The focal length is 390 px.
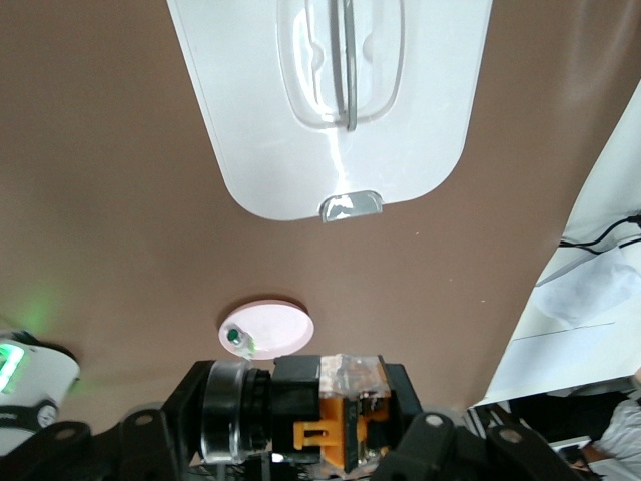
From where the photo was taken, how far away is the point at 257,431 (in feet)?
0.421

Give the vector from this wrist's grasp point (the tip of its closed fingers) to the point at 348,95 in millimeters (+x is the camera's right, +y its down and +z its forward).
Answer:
(30, -185, 154)

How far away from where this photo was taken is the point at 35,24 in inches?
14.93

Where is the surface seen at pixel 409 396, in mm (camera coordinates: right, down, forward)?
(28, 50, 128)

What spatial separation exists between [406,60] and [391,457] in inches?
11.99

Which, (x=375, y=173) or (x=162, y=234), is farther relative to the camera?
(x=162, y=234)

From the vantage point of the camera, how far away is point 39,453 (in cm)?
9.5

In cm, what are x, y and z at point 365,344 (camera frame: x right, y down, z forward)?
(9.4, 22.6, 88.1)

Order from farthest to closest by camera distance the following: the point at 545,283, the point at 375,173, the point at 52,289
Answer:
the point at 545,283
the point at 52,289
the point at 375,173

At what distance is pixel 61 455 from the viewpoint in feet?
0.314

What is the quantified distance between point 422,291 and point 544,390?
2.755 feet

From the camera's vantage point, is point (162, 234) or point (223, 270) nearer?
point (162, 234)

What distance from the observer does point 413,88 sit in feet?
1.086

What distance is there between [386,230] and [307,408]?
1.769 ft

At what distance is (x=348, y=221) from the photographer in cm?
62.0

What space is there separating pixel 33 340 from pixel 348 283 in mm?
568

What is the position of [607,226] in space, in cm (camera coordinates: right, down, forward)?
(55.5, -3.5, 75.3)

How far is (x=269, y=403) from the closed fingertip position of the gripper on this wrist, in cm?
3.5

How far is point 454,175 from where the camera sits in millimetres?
591

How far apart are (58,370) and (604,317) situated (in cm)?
124.7

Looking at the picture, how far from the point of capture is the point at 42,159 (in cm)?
46.8

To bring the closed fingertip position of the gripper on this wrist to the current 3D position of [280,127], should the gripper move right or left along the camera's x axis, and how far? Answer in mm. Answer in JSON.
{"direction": "left", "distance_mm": 26}

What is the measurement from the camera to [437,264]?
28.67 inches

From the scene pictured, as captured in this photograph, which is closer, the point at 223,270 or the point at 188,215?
the point at 188,215

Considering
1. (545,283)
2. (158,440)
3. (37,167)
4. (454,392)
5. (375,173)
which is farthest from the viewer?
(454,392)

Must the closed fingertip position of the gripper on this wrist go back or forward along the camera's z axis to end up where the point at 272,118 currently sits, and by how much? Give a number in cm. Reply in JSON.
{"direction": "forward", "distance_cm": 16.3}

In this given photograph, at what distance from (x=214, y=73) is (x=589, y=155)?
1.936 feet
